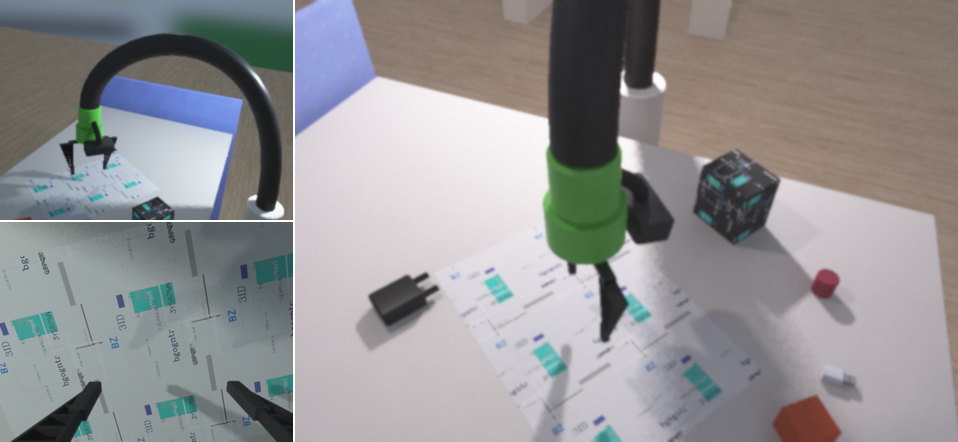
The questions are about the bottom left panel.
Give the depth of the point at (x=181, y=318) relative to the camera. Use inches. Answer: 5.2 in
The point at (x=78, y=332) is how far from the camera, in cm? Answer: 13.3 cm
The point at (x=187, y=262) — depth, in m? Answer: 0.124 m
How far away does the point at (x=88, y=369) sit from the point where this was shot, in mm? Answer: 139 mm
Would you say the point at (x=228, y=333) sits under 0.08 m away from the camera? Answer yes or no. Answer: no
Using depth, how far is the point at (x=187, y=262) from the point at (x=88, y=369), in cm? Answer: 12.6 cm
